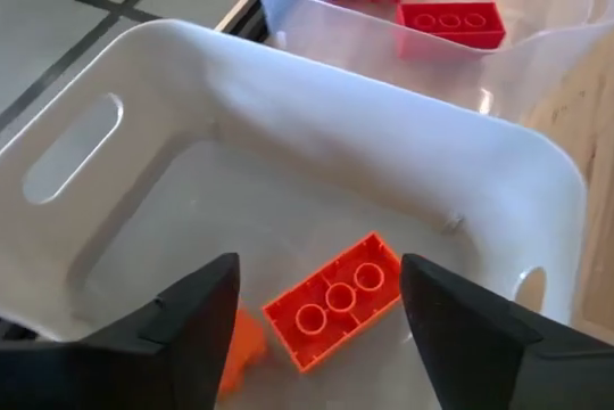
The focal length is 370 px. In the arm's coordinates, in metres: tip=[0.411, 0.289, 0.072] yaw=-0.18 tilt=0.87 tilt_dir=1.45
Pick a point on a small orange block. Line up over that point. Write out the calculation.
Small orange block: pixel (248, 345)
Going straight down, the gripper lands at: (325, 318)
Offset right in the picture ≈ -0.035 m
Offset up in the picture ≈ -0.007 m
Picture right, in the arm's axes = (cos(yaw), sin(yaw)) = (cos(-0.18), sin(-0.18)) = (0.984, -0.179)
Picture up, in the arm's axes = (-sin(yaw), cos(yaw)) = (0.179, 0.984)
Move = offset right × picture right + offset up × picture up = -0.035 × (0.984, -0.179) + (-0.007) × (0.179, 0.984) = (-0.036, -0.001) m
New position = tip + move = (0.411, 0.289) + (-0.036, -0.001) = (0.375, 0.288) m
Length of the move = √((-0.036)² + (-0.001)²) = 0.036 m
Lined up before the move (within 0.02 m)? 0.036 ≥ 0.02, so no
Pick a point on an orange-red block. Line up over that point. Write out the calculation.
Orange-red block: pixel (337, 302)
Going straight down, the gripper lands at: (325, 318)
Offset right in the picture ≈ 0.006 m
Offset up in the picture ≈ 0.008 m
Picture right, in the arm's axes = (cos(yaw), sin(yaw)) = (cos(-0.18), sin(-0.18)) = (0.984, -0.179)
Picture up, in the arm's axes = (-sin(yaw), cos(yaw)) = (0.179, 0.984)
Move = offset right × picture right + offset up × picture up = 0.006 × (0.984, -0.179) + 0.008 × (0.179, 0.984) = (0.007, 0.007) m
New position = tip + move = (0.411, 0.289) + (0.007, 0.007) = (0.418, 0.296) m
Length of the move = √(0.007² + 0.007²) = 0.010 m
Lined up before the move (within 0.02 m)? 0.010 < 0.02, so yes
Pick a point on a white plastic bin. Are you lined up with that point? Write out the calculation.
White plastic bin: pixel (268, 155)
Going straight down, the gripper lands at: (325, 318)
Offset right in the picture ≈ -0.029 m
Offset up in the picture ≈ 0.098 m
Picture right, in the arm's axes = (cos(yaw), sin(yaw)) = (cos(-0.18), sin(-0.18)) = (0.984, -0.179)
Picture up, in the arm's axes = (-sin(yaw), cos(yaw)) = (0.179, 0.984)
Move = offset right × picture right + offset up × picture up = -0.029 × (0.984, -0.179) + 0.098 × (0.179, 0.984) = (-0.011, 0.102) m
New position = tip + move = (0.411, 0.289) + (-0.011, 0.102) = (0.400, 0.391) m
Length of the move = √((-0.011)² + 0.102²) = 0.103 m
Lined up (within 0.02 m)? 0.103 ≥ 0.02, so no
